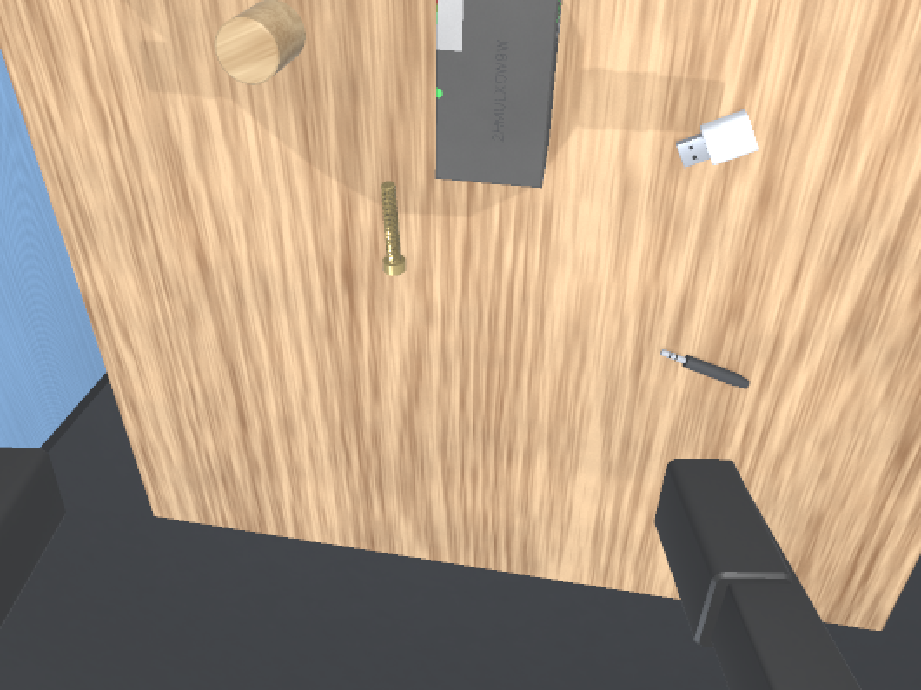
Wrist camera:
The remaining forward travel before the fingers are even with the USB stick at 720,141 is 9 in.
Measured against the claw, the plug at 708,369 lies right.
The side of the gripper that the USB stick at 720,141 is on is the right.
